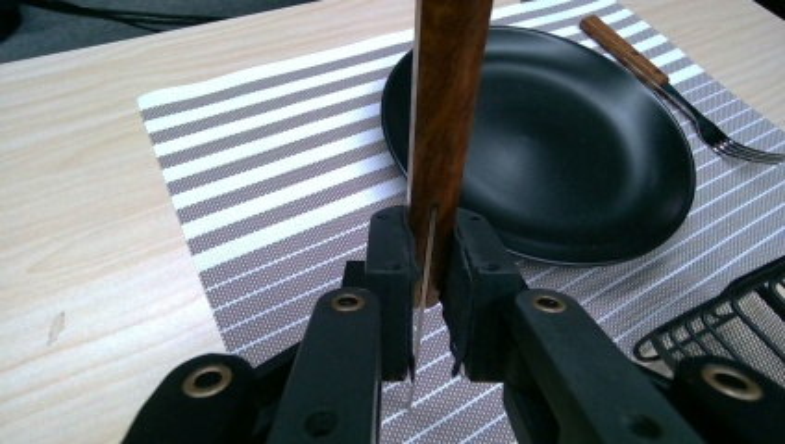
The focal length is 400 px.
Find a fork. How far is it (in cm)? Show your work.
Location: (722, 145)
Endpoints: (579, 27), (760, 162)
Size in the image = √((760 − 579)² + (162 − 27)²) = 226 px
True size ≈ 18.8 cm
Distance = focal length × true size / size in the image = 400 × 18.8 / 226 = 33.3 cm
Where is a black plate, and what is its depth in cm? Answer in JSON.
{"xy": [578, 174], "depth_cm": 27.4}
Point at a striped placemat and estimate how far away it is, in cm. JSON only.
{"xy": [278, 169], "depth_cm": 26.0}
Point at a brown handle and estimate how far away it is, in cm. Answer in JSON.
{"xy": [595, 28], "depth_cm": 36.8}
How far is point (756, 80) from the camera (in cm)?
36.5
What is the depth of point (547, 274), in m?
0.24
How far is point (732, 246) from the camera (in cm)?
26.4
